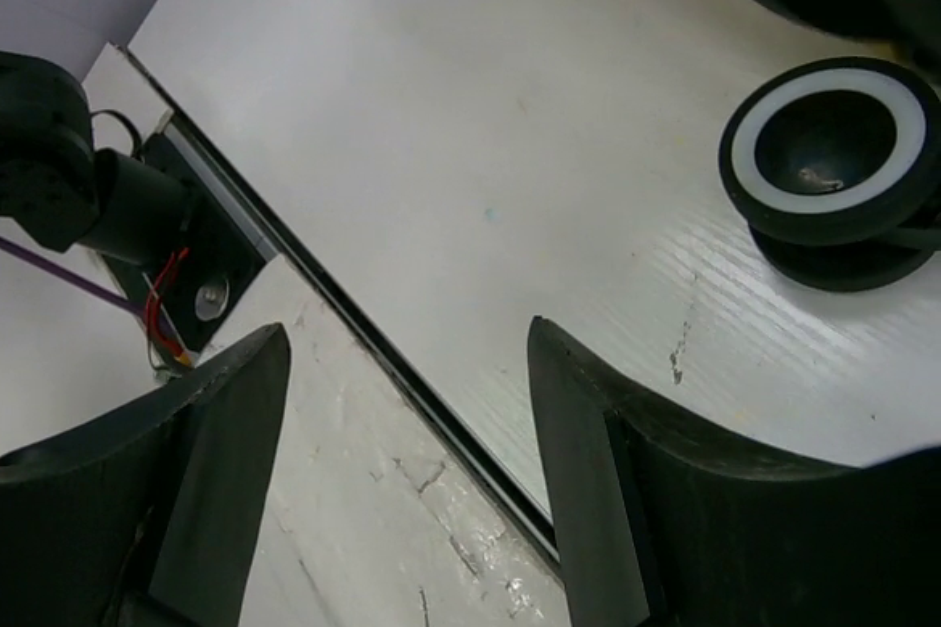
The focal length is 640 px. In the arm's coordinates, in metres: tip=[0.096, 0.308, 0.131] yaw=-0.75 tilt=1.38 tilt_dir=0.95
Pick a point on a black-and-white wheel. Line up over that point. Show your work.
Black-and-white wheel: at (829, 171)
Going straight down, the gripper lands at: (594, 420)
Error right in the picture: about 0.094 m
Error up in the picture: about 0.046 m
Picture right, in the arm's axes = (cos(yaw), sin(yaw)) = (cos(-0.75), sin(-0.75)) = (0.732, -0.682)
Picture up, in the arm's axes = (-sin(yaw), cos(yaw)) = (0.682, 0.732)
Move = error right * picture right + error up * picture up = 0.094 * (0.732, -0.682) + 0.046 * (0.682, 0.732) = (0.100, -0.030) m
Goal = tip + move = (0.096, 0.308) + (0.100, -0.030) = (0.196, 0.278) m
Length of the move = sqrt(0.100^2 + (-0.030)^2) = 0.104 m
Lined up to begin with (within 0.02 m)? 0.104 >= 0.02, so no
